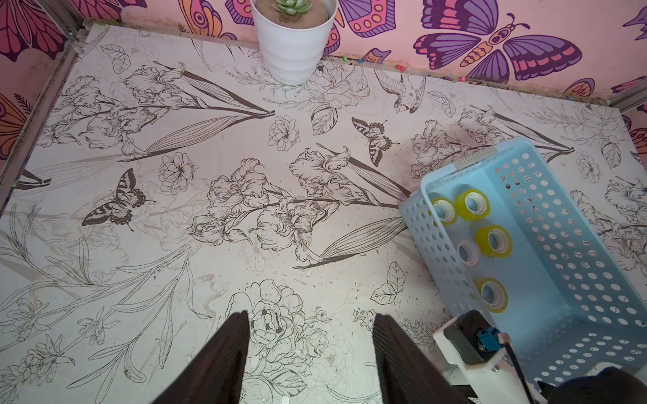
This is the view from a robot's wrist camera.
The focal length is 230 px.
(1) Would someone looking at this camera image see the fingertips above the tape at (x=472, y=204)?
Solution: no
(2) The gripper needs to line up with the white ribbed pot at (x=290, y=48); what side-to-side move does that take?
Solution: 3.2 cm to the left
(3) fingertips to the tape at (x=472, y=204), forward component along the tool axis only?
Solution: 28.2 cm
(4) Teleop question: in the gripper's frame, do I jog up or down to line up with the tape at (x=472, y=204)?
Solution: down
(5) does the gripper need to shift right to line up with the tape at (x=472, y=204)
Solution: yes
